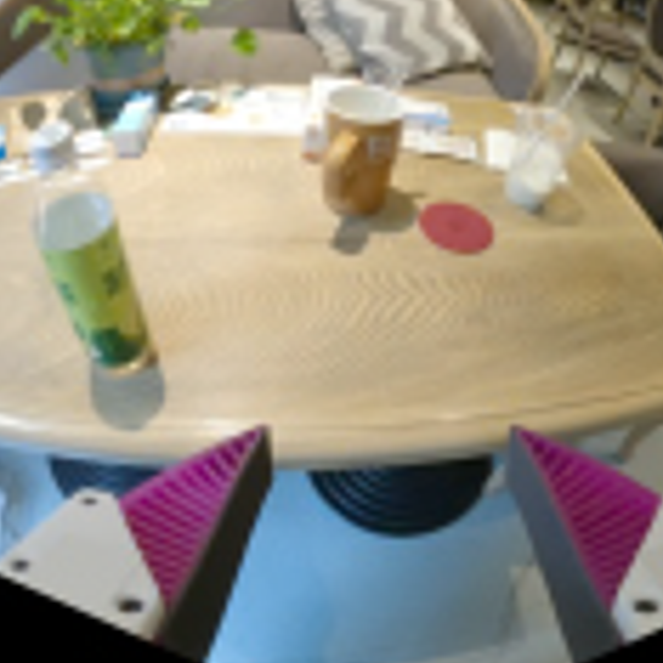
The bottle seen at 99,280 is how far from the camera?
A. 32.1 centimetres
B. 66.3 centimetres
A

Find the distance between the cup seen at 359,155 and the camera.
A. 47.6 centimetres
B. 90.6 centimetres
A

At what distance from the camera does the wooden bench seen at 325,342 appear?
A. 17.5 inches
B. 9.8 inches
A

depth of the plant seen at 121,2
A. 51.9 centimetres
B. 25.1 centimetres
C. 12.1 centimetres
A

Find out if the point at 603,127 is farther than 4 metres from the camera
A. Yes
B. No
B

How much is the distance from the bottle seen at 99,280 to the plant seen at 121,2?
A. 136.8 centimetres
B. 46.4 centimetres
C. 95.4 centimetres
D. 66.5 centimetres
B

